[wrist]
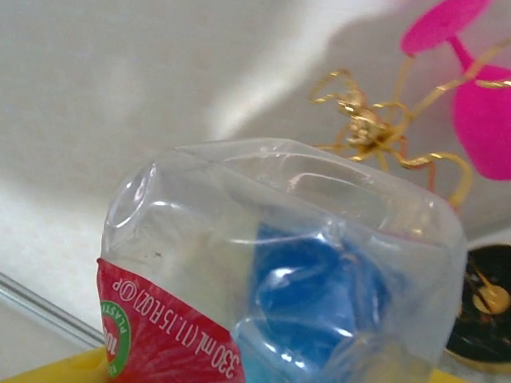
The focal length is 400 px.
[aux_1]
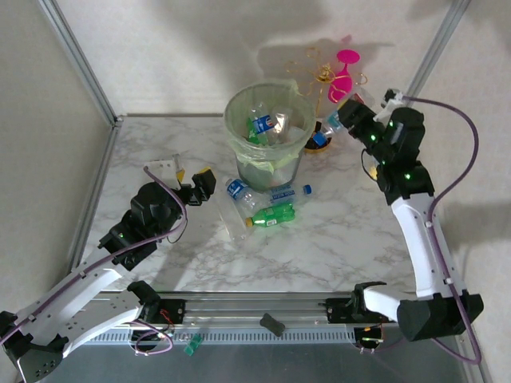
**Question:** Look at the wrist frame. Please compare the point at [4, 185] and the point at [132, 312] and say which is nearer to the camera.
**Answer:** The point at [132, 312]

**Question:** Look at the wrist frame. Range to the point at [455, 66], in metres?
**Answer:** 0.425 metres

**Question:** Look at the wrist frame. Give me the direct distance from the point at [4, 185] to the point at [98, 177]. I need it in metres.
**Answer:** 0.177 metres

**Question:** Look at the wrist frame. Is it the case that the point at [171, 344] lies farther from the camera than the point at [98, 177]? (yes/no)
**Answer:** No

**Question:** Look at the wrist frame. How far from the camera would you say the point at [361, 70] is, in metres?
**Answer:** 0.440 metres

